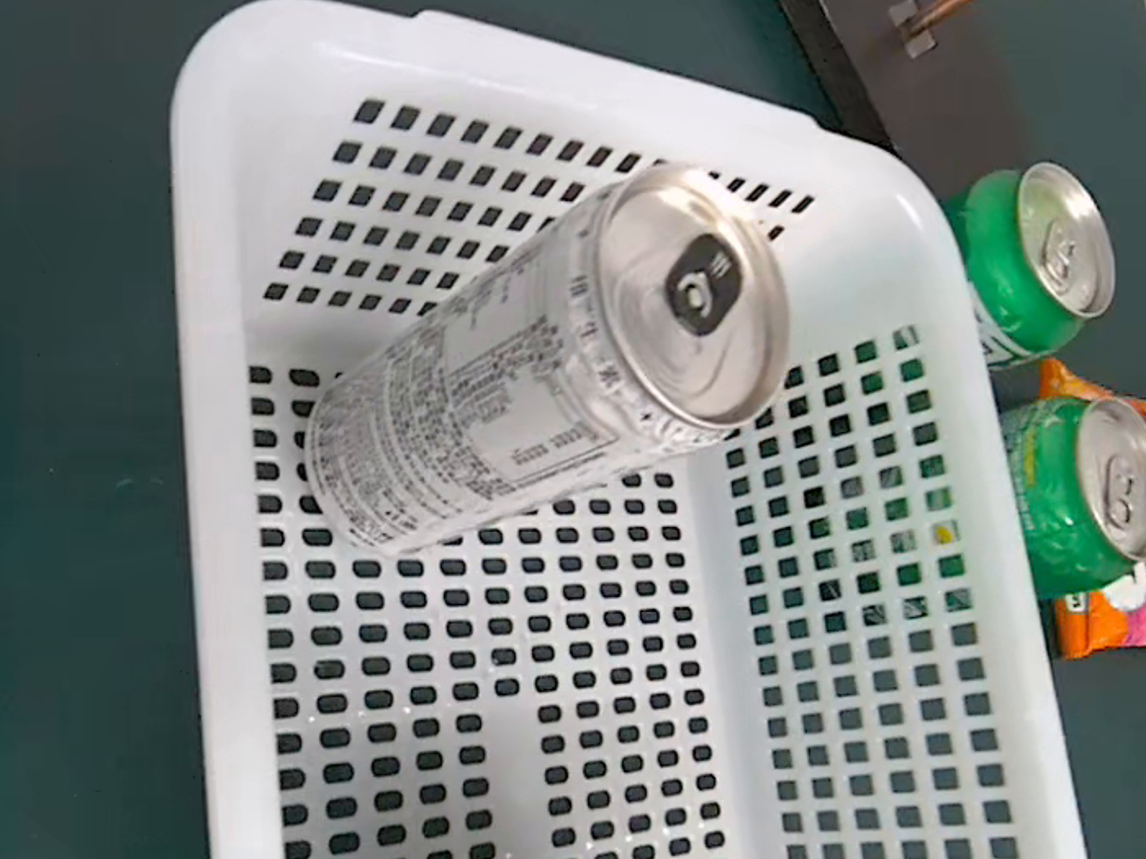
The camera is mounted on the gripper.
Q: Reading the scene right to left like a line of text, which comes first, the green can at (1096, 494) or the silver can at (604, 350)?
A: the green can
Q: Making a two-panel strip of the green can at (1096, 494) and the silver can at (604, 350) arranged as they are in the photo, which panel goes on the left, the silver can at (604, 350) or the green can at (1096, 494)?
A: the silver can
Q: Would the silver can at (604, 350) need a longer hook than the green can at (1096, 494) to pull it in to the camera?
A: no
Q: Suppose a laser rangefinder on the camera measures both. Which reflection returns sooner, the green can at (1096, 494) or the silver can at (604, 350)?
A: the silver can
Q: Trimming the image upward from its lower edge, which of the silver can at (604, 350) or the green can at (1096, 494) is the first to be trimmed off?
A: the green can
